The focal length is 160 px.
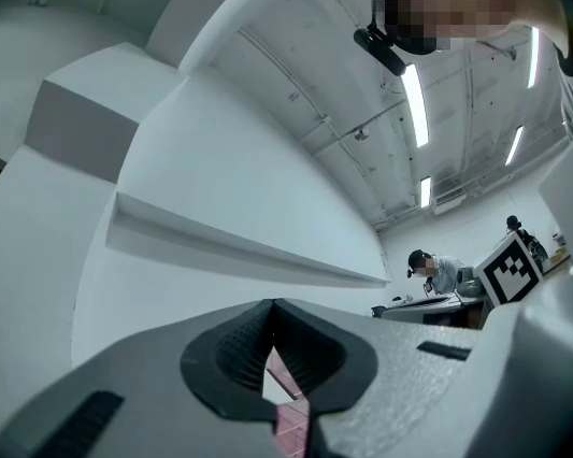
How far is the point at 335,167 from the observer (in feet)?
8.256

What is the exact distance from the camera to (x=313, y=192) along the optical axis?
5.506 feet

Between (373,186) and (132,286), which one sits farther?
(373,186)

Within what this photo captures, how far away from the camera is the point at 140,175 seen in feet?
1.414

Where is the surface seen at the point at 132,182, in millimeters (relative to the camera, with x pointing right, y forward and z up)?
(-527, 405, 157)

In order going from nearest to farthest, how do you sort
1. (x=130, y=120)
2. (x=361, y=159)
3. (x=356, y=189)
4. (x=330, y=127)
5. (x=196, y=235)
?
(x=130, y=120)
(x=196, y=235)
(x=330, y=127)
(x=361, y=159)
(x=356, y=189)

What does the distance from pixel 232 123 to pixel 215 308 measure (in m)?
1.202

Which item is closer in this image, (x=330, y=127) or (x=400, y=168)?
(x=330, y=127)

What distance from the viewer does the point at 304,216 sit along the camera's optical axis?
131.0 cm

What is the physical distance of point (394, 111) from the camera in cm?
182.0

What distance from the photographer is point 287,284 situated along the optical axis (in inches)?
43.49

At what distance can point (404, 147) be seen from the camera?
2420 mm

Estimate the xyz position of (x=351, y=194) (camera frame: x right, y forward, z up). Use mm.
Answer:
(1323, 3188, 700)

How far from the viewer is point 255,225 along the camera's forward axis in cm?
82.9

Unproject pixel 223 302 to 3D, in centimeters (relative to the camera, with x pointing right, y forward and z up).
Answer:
(-29.3, 70.1, -35.4)

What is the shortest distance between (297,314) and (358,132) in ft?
7.495

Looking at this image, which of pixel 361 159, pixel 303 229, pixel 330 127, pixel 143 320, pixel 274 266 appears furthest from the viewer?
pixel 361 159

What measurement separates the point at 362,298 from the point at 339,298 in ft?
2.895

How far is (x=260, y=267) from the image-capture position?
0.971 meters

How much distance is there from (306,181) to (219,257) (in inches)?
48.39

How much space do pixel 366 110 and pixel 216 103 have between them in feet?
6.540

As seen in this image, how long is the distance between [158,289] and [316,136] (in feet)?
7.469

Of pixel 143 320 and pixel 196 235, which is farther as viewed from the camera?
pixel 196 235
